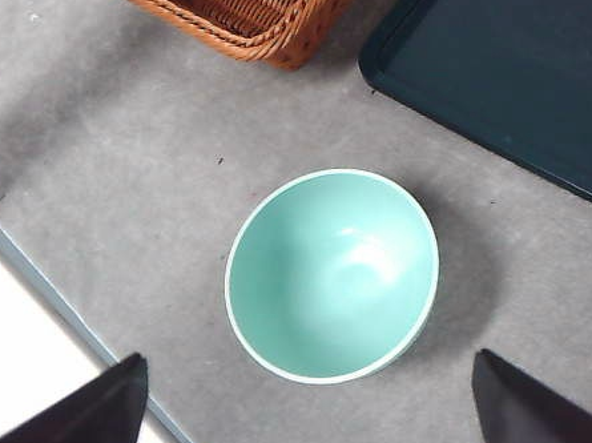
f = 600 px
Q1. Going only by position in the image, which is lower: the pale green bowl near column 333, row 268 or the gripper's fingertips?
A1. the gripper's fingertips

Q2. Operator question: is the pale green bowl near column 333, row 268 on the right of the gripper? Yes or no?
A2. yes

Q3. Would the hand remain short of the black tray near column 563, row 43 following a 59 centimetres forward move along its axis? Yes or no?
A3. no

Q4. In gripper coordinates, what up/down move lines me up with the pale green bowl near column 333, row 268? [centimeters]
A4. down: 8.4 centimetres

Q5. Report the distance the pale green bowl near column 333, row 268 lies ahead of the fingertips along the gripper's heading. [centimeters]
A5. about 22.8 centimetres

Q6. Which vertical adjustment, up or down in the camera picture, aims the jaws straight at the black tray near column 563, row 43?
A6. up

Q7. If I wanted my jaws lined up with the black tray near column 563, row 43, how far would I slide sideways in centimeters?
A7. right: 15.7 centimetres

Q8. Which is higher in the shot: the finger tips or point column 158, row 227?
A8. point column 158, row 227

